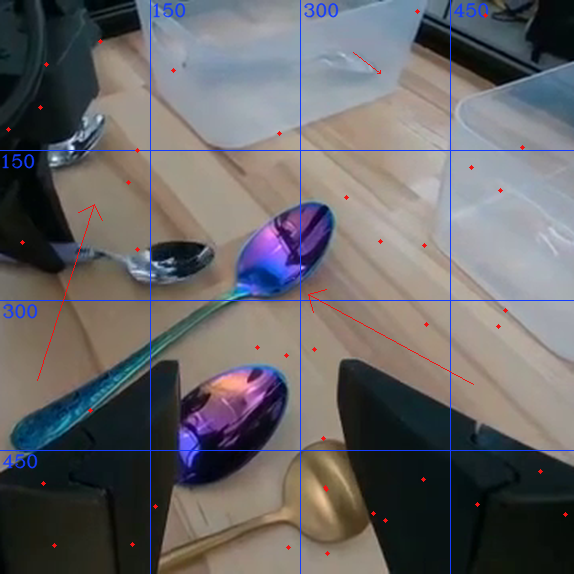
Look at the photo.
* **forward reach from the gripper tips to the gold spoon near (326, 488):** 2.7 inches
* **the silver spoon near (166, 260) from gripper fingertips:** 7.8 inches
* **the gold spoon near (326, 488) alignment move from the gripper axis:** 1.2 inches to the right, 3.5 inches down
